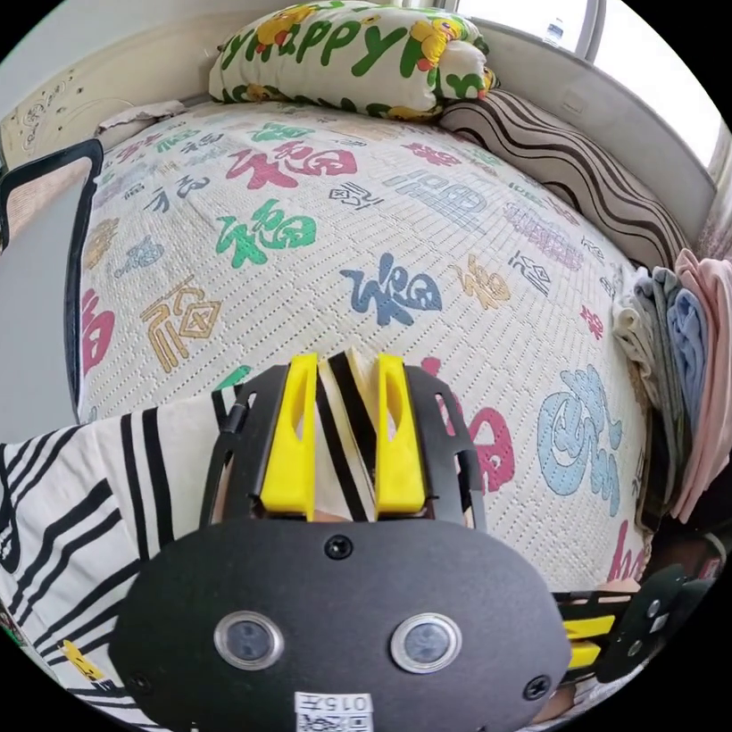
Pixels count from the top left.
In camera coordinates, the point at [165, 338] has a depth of 0.165 metres.
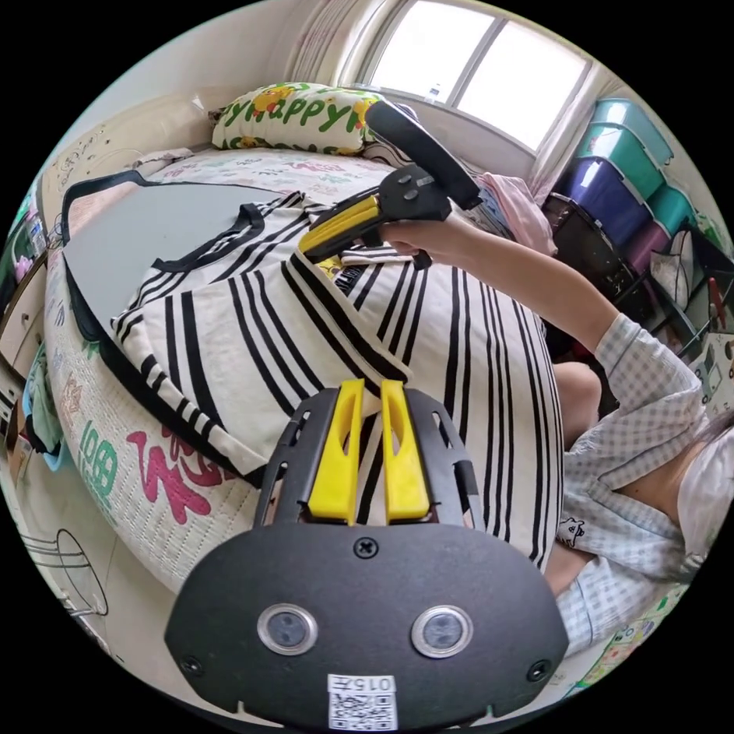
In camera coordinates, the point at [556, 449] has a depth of 0.231 metres.
